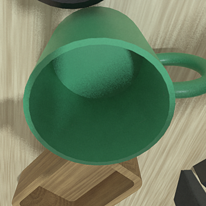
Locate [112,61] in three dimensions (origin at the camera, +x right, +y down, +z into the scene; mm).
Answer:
(8, -34, 190)

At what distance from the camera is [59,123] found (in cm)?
15.7

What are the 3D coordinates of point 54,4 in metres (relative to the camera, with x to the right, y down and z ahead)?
(-0.030, -0.060, 0.138)

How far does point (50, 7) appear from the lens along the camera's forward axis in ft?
0.555

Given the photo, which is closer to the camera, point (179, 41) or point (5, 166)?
point (179, 41)

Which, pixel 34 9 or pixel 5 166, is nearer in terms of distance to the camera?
pixel 34 9

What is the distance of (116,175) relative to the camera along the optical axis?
0.843 feet

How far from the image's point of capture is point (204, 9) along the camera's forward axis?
0.174 m

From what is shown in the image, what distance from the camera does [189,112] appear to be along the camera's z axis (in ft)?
0.739

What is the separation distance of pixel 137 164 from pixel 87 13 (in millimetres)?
157

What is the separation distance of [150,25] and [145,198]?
0.220 metres

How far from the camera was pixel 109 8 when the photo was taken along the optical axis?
16.9cm

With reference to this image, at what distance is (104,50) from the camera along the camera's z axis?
184 mm

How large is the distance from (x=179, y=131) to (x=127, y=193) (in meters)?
0.083

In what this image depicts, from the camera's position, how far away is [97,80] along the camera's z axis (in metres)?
0.199

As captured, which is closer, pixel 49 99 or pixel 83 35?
pixel 83 35

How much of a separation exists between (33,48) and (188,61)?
12.1 centimetres
